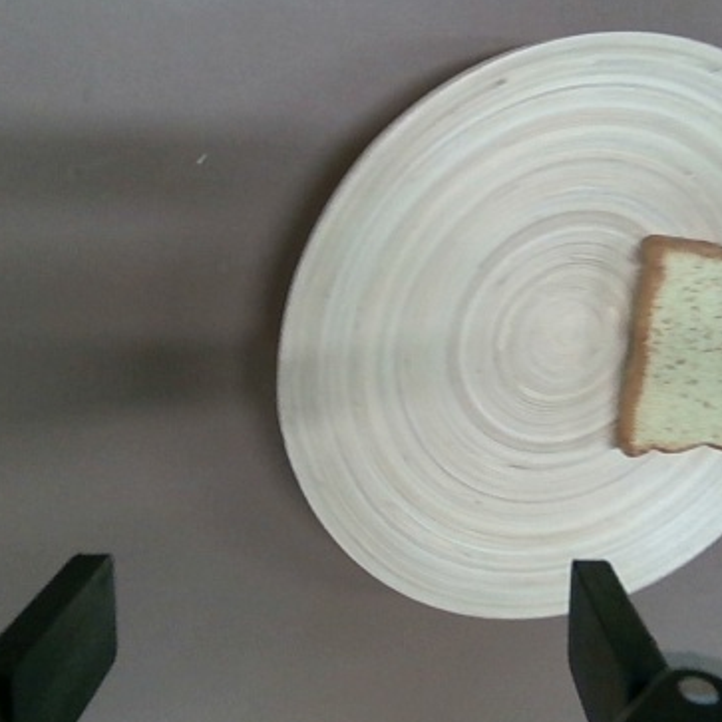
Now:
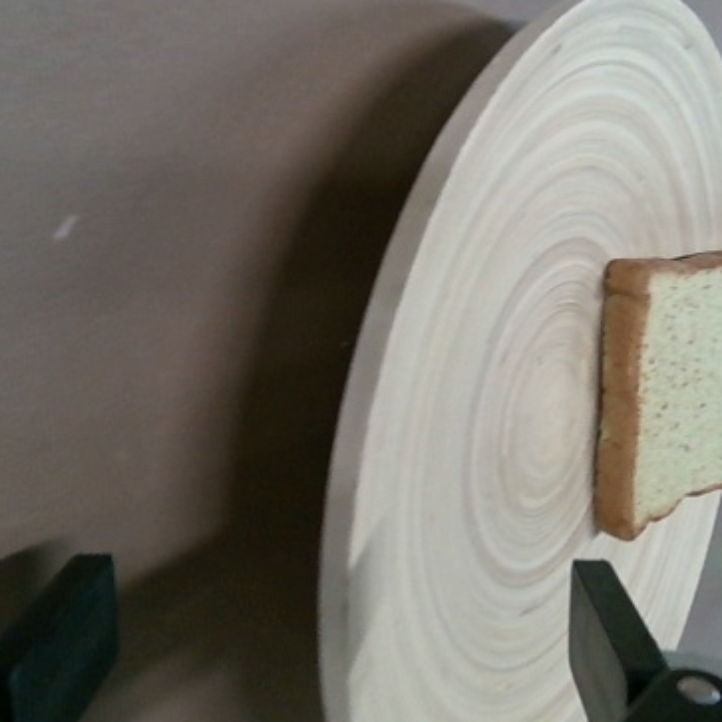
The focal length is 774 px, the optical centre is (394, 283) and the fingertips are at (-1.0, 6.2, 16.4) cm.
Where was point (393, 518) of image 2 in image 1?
[356, 343]
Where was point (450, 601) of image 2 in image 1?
[423, 420]
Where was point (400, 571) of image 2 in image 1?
[364, 377]
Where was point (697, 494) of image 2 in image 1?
[721, 448]
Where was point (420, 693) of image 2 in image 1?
[375, 455]
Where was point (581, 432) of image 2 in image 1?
[607, 362]
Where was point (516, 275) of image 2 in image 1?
[513, 227]
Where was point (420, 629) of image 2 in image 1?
[384, 421]
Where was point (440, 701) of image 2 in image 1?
[397, 473]
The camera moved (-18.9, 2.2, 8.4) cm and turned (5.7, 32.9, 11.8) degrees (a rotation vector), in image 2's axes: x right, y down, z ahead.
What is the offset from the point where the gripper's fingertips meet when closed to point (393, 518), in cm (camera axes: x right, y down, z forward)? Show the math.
Same point in image 1: (356, 343)
Lens distortion: small
Corrected for the turn = (356, 343) rotated by (-5.7, -32.9, -11.8) degrees = (-136, 508)
Parallax in x = -136 − 393 = -529 px
Pixels from centre = -136 − 394 = -530 px
Depth = (focal length × move right − pixels from centre × move ahead) / parallax = (774 × (-18.9) − (-530) × 8.4) / (-529) = (-14628.6 − (-4452)) / (-529) = -10176.6 / (-529) = 19.2 cm
Right of the camera = (x − centre x) × depth / focal length = (393 − 394) × 19.2 / 774 = 0.0 cm
Down from the camera = (y − centre y) × depth / focal length = (518 − 283) × 19.2 / 774 = 5.8 cm
Offset = (right, down, depth) − fingertips = (0.0, 5.8, 19.2) − (-1.0, 6.2, 16.4) = (1.0, -0.4, 2.8) cm
Between the fingers? no
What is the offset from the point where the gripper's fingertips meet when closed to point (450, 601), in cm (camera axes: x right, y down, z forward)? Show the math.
Same point in image 1: (423, 420)
Lens distortion: small
Corrected for the turn = (423, 420) rotated by (-5.7, -32.9, -11.8) degrees = (-24, 572)
Parallax in x = -24 − 450 = -474 px
Pixels from centre = -24 − 394 = -418 px
Depth = (focal length × move right − pixels from centre × move ahead) / parallax = (774 × (-18.9) − (-418) × 8.4) / (-474) = (-14628.6 − (-3511.2)) / (-474) = -11117.4 / (-474) = 23.5 cm
Right of the camera = (x − centre x) × depth / focal length = (450 − 394) × 23.5 / 774 = 1.7 cm
Down from the camera = (y − centre y) × depth / focal length = (601 − 283) × 23.5 / 774 = 9.7 cm
Offset = (right, down, depth) − fingertips = (1.7, 9.7, 23.5) − (-1.0, 6.2, 16.4) = (2.7, 3.5, 7.1) cm
Between the fingers? no
